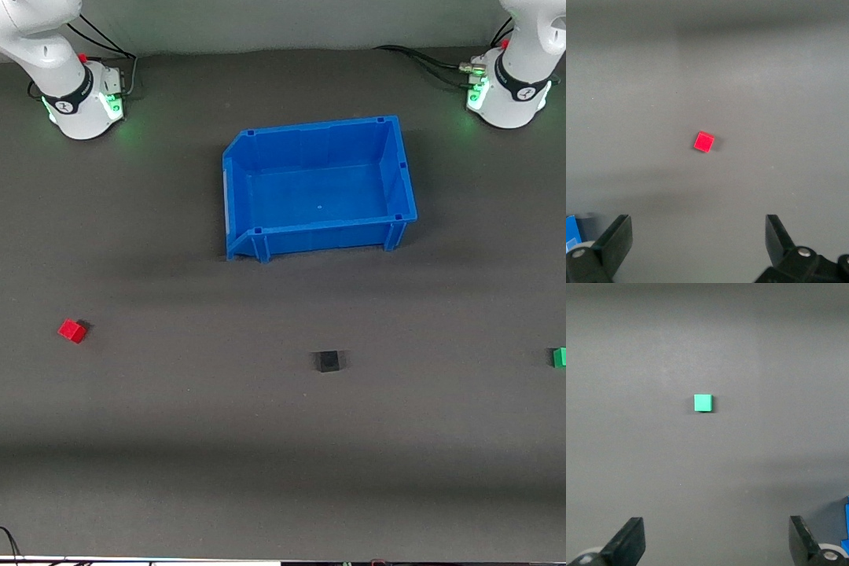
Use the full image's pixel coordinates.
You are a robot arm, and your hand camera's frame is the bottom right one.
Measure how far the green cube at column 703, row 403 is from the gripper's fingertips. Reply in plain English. That's about 40.9 centimeters.
